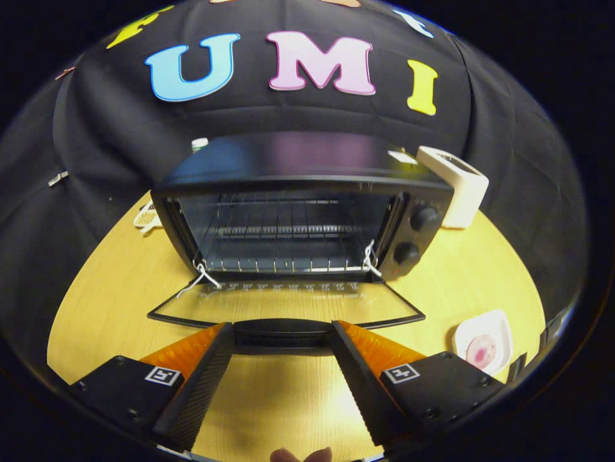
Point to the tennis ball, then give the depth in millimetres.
I can't see the tennis ball here.

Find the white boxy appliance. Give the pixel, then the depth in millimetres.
(457, 186), 377 millimeters

